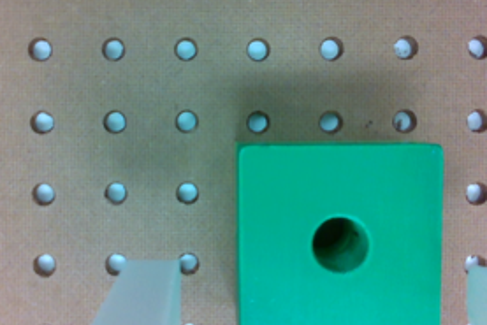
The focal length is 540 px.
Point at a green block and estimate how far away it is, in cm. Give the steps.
Position in the image: (326, 267)
Edge pixels: (238, 244), (440, 244)
Apparent size = 440 - 238 = 202 px
Real size: about 5.9 cm
Depth = focal length * real size / apparent size = 540 * 5.9 / 202 = 15.8 cm
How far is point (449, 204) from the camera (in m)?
0.19
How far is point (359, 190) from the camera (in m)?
0.16
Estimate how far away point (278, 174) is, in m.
0.16
